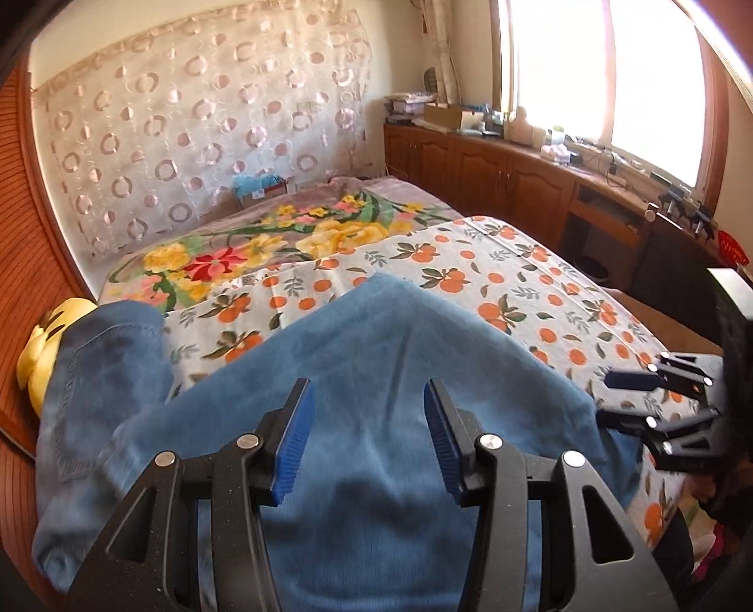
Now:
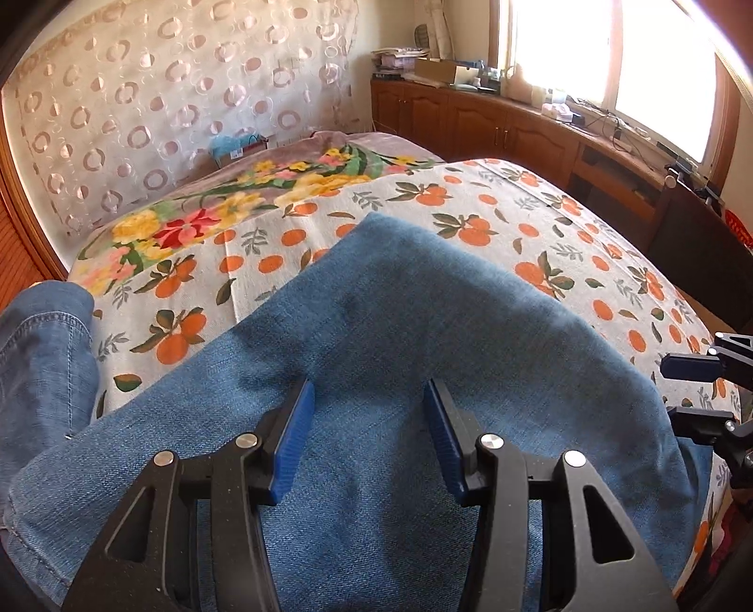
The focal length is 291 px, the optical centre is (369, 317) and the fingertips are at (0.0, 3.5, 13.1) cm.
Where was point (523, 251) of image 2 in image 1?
[488, 295]
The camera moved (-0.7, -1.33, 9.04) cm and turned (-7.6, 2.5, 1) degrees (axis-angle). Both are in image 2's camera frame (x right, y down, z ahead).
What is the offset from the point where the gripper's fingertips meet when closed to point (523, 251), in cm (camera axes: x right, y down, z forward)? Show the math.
In image 1: (488, 295)
Lens distortion: too large to triangulate
Depth by eye ≈ 19.7 cm
Right of the camera ≈ 11.8 cm
Down from the camera ≈ -5.0 cm
Offset = (right, down, depth) - fingertips = (11.8, -5.0, 19.7) - (0.0, 3.5, 13.1) = (11.8, -8.5, 6.6) cm
Between the fingers? no
